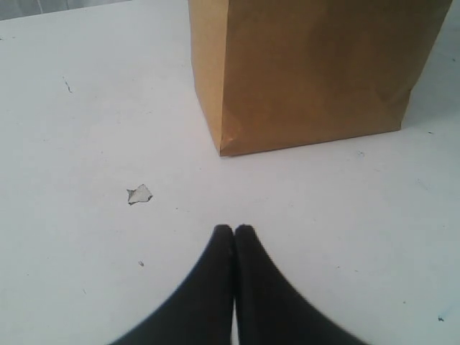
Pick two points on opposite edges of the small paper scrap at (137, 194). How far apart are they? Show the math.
Real size: about 2.0 cm
Edge pixels: (128, 198), (150, 191)
Size in pixels = sqrt((150 - 128)^2 + (198 - 191)^2) = 23 px
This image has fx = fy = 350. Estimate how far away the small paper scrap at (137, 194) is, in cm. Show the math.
Depth = focal length * real size / size in pixels = 350 * 2.0 / 23 = 30.4 cm
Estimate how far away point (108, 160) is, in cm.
33.8
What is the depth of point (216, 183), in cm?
31.8
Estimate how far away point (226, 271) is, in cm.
8.7
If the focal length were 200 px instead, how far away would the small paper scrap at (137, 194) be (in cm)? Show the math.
Depth = focal length * real size / size in pixels = 200 * 2.0 / 23 = 17.4 cm
